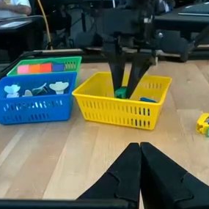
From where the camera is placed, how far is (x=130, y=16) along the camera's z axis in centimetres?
33.1

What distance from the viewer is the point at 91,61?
2.429 feet

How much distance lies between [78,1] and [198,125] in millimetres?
2789

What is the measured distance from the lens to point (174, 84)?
1.773 feet

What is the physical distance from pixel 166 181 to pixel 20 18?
8.161ft

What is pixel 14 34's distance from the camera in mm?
2219

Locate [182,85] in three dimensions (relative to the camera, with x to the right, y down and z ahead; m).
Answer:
(0.177, -0.043, 0.533)

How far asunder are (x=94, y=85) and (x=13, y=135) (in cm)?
17.4

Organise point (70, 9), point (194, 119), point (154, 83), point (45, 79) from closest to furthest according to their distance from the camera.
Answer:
point (194, 119), point (154, 83), point (45, 79), point (70, 9)

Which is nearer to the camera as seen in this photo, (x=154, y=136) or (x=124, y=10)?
(x=124, y=10)

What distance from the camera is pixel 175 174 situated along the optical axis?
0.232ft

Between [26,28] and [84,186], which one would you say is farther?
[26,28]

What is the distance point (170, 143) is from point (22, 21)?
2.174 meters

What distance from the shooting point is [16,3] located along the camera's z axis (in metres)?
2.217

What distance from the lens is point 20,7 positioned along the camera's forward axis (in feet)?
7.369

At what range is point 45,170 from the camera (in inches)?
12.55

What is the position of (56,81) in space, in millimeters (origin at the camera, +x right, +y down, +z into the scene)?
(-96, -47, 492)
